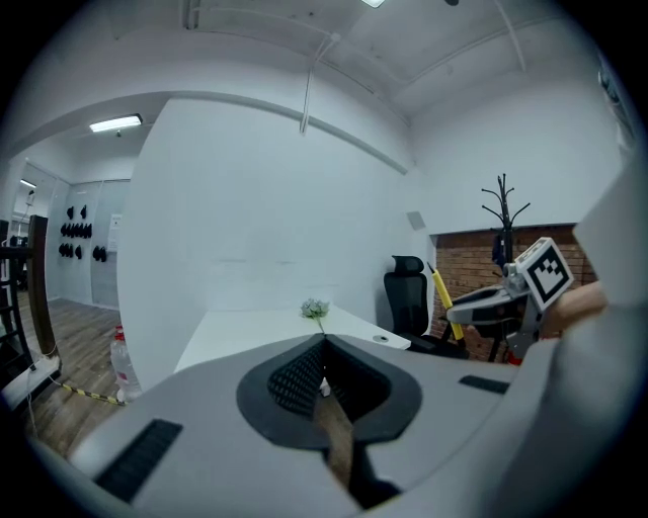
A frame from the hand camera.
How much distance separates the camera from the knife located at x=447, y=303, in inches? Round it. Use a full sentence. The range from the camera to the knife located at x=447, y=303 is 8 in.
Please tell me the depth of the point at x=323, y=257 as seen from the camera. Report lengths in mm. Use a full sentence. The range from the camera to the point at x=323, y=257 is 1037 mm.
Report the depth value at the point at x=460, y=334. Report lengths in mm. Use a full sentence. The estimated depth of the point at x=460, y=334 from the camera is 191 mm.
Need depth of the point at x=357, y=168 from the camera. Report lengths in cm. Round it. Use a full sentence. The estimated depth of the point at x=357, y=168 from the camera is 121 cm.
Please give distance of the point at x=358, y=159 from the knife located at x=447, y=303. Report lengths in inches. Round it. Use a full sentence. Measured in 3D, the distance from the point at x=358, y=159 to the knife located at x=447, y=303 is 55 in.
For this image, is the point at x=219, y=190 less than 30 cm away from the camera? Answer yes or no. No.
